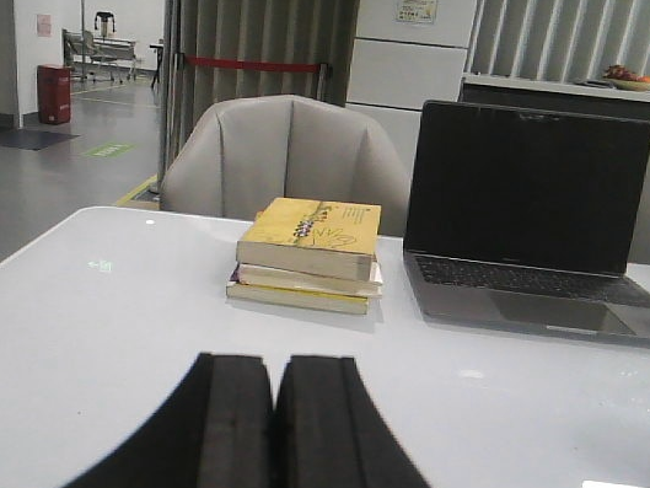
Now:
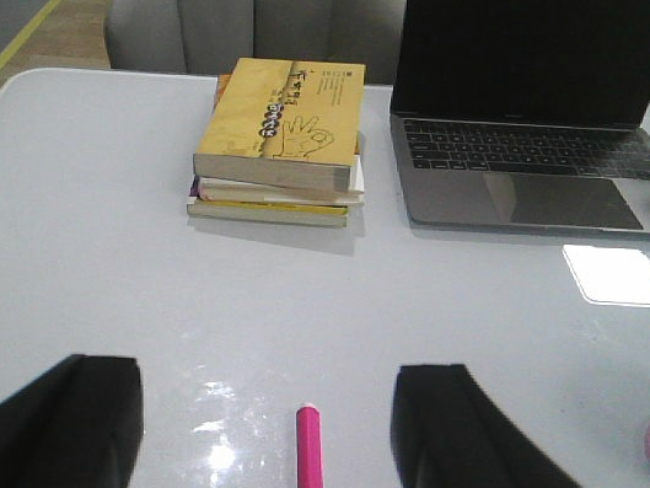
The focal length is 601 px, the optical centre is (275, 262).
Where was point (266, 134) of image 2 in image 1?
[299, 235]
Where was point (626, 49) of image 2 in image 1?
[601, 207]
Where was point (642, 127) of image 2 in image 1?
[627, 275]
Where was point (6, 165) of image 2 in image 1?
[71, 256]
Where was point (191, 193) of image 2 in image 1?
[231, 279]
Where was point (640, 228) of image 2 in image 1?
[633, 334]
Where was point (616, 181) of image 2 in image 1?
[608, 305]
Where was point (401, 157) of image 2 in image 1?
[413, 277]
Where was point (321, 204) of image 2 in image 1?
[344, 294]
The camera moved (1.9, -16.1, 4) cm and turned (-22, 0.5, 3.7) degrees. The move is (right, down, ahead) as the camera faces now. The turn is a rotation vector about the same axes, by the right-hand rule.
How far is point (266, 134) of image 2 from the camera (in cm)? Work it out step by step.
Match in image 1: (299, 235)
Lens distortion: small
Without the rotation = (299, 235) rotated by (22, -0.5, -3.7) degrees = (286, -14)
Disparity in y = -14 − 134 = -148 px
Pixels from centre = -14 − 262 = -276 px
Depth = (focal length × move down − pixels from centre × move ahead) / disparity = (601 × (-16.1) − (-276) × 4) / (-148) = (-9676.1 − (-1104)) / (-148) = -8572.1 / (-148) = 57.9 cm
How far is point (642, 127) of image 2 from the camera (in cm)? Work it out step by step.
Match in image 1: (627, 275)
Lens distortion: small
Without the rotation = (627, 275) rotated by (22, -0.5, -3.7) degrees = (639, 10)
Disparity in y = 10 − 127 = -117 px
Pixels from centre = 10 − 262 = -252 px
Depth = (focal length × move down − pixels from centre × move ahead) / disparity = (601 × (-16.1) − (-252) × 4) / (-117) = (-9676.1 − (-1008)) / (-117) = -8668.1 / (-117) = 74.1 cm
